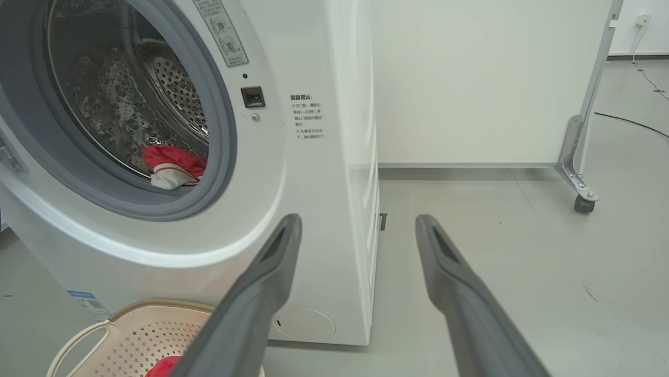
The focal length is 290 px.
Q1. In terms of distance from the camera, does the surface at [265, 283] exceed the surface at [540, 76]? Answer yes or no.
A1. No

Q2. Tell me the distance from the camera to the surface at [484, 198].
A2. In camera coordinates, the surface at [484, 198] has a depth of 92.2 cm.

Q3. Of the surface at [293, 101] and the surface at [402, 264], which sits deeper in the scene?
A3. Checking the surface at [293, 101] against the surface at [402, 264], the farther from the camera turns out to be the surface at [402, 264].

Q4. How distant is the surface at [265, 283] from the surface at [140, 277]?
A4. Going straight from the surface at [140, 277] to the surface at [265, 283] covers 53.1 cm.

Q5. What is the direct line distance between the surface at [402, 264] and the surface at [484, 198]?
A5. The distance from the surface at [402, 264] to the surface at [484, 198] is 40.7 cm.

